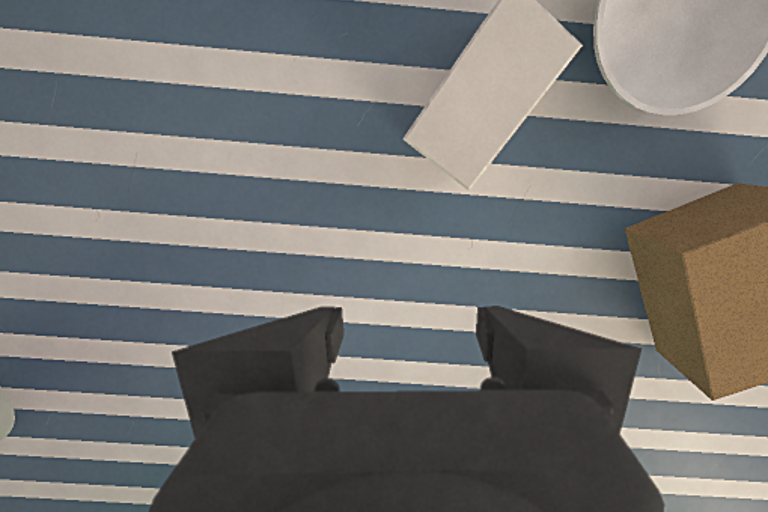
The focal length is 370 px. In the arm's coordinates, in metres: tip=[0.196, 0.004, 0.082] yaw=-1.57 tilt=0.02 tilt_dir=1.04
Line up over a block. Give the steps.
Block: pixel (493, 86)
Where the gripper would land: (413, 230)
Gap right in the image ~ 0.036 m
Gap up in the image ~ 0.082 m
Image right, in the arm's axes = (cos(yaw), sin(yaw)) = (cos(-1.57), sin(-1.57)) = (0.001, -1.000)
Image up, in the arm's axes = (-sin(yaw), cos(yaw)) = (1.000, 0.001)
Move = gap right * image right + gap up * image up = 0.036 * (0.001, -1.000) + 0.082 * (1.000, 0.001) = (0.082, -0.036) m
New position = tip + move = (0.196, 0.004) + (0.082, -0.036) = (0.278, -0.032) m
Distance to move = sqrt(0.082**2 + (-0.036)**2) = 0.090 m
Lined up to begin with (within 0.02 m)? 0.090 >= 0.02, so no
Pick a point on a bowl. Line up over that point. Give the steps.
Bowl: pixel (691, 3)
Where the gripper would land: (413, 230)
Gap right in the image ~ 0.153 m
Gap up in the image ~ 0.131 m
Image right, in the arm's axes = (cos(yaw), sin(yaw)) = (cos(-1.57), sin(-1.57)) = (0.001, -1.000)
Image up, in the arm's axes = (-sin(yaw), cos(yaw)) = (1.000, 0.001)
Move = gap right * image right + gap up * image up = 0.153 * (0.001, -1.000) + 0.131 * (1.000, 0.001) = (0.131, -0.153) m
New position = tip + move = (0.196, 0.004) + (0.131, -0.153) = (0.327, -0.149) m
Distance to move = sqrt(0.131**2 + (-0.153)**2) = 0.201 m
Lined up to begin with (within 0.02 m)? 0.201 >= 0.02, so no
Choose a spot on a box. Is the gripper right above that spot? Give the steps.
Box: pixel (740, 286)
Where the gripper would land: (413, 230)
Gap right in the image ~ 0.180 m
Gap up in the image ~ -0.016 m
Image right, in the arm's axes = (cos(yaw), sin(yaw)) = (cos(-1.57), sin(-1.57)) = (0.001, -1.000)
Image up, in the arm's axes = (-sin(yaw), cos(yaw)) = (1.000, 0.001)
Move = gap right * image right + gap up * image up = 0.180 * (0.001, -1.000) + (-0.016) * (1.000, 0.001) = (-0.016, -0.180) m
New position = tip + move = (0.196, 0.004) + (-0.016, -0.180) = (0.180, -0.176) m
Distance to move = sqrt((-0.016)**2 + (-0.180)**2) = 0.181 m
Lined up (within 0.02 m)? 0.181 >= 0.02, so no
